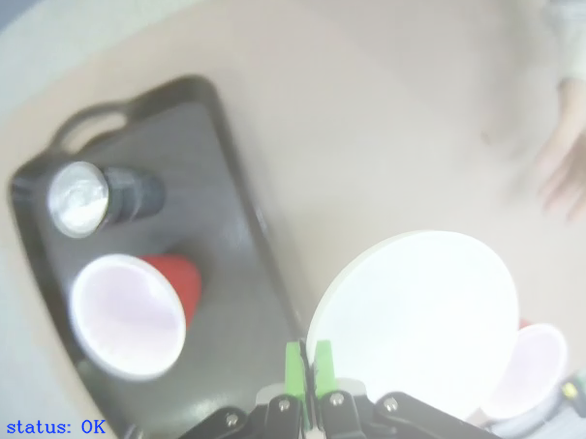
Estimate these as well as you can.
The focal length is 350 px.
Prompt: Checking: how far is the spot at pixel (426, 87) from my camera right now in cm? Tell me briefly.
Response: I'd estimate 32.4 cm.

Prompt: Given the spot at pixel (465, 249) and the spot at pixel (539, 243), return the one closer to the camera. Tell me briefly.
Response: Going with the spot at pixel (465, 249).

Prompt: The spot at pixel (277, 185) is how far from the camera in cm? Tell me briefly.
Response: Somewhere near 32.1 cm.

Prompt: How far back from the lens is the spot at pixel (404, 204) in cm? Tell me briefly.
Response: It's roughly 33.5 cm from the lens.

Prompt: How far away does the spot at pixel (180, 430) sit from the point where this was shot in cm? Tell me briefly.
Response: Looks like 34.4 cm.

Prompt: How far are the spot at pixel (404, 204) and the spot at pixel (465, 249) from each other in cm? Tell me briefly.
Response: approx 19.0 cm

